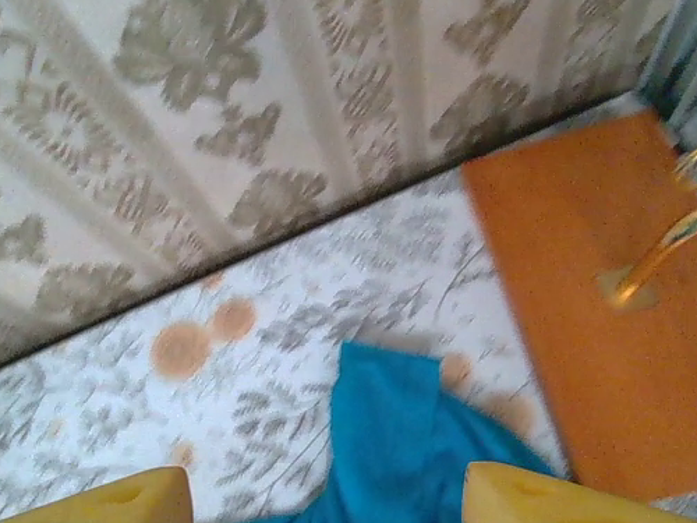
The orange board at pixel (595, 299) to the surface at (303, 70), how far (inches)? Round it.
Around 8 inches, point to point.
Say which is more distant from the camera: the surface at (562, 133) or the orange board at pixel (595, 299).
The surface at (562, 133), I'd say.
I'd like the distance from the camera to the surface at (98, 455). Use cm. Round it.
I'd say 33 centimetres.
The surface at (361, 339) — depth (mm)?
Maybe 334 millimetres.
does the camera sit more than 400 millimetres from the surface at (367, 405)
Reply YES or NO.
NO.
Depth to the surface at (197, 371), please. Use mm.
342 millimetres, roughly.
